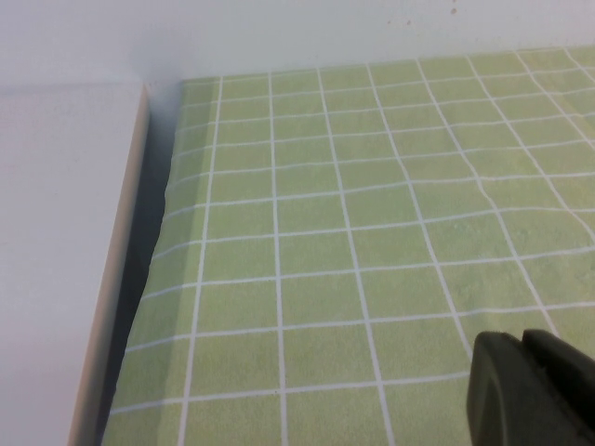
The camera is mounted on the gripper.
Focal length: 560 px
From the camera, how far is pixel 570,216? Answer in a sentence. Pixel 570,216 sits 37.3 centimetres from the camera.
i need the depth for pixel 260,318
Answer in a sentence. Pixel 260,318 sits 32.3 centimetres from the camera.
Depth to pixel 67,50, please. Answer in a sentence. Judging by eye, pixel 67,50 is 54.5 centimetres from the camera.
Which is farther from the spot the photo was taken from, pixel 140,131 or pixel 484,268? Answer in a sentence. Of pixel 140,131 and pixel 484,268, the camera is farther from pixel 140,131.
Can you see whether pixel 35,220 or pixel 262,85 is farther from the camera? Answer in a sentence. Of pixel 35,220 and pixel 262,85, the camera is farther from pixel 262,85.
